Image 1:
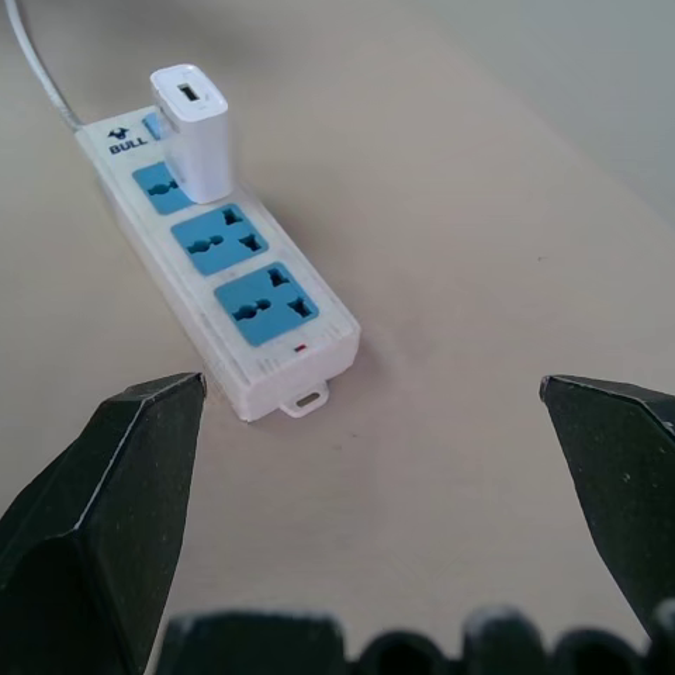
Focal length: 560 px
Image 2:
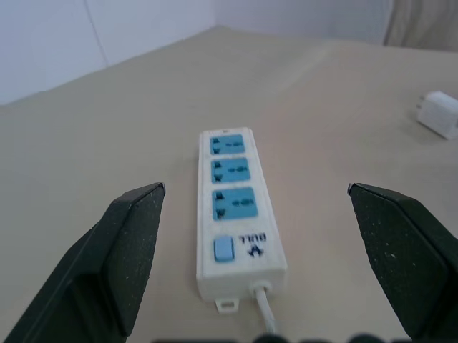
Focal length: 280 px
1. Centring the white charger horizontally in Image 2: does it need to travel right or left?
left
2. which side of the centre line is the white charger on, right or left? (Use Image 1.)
left
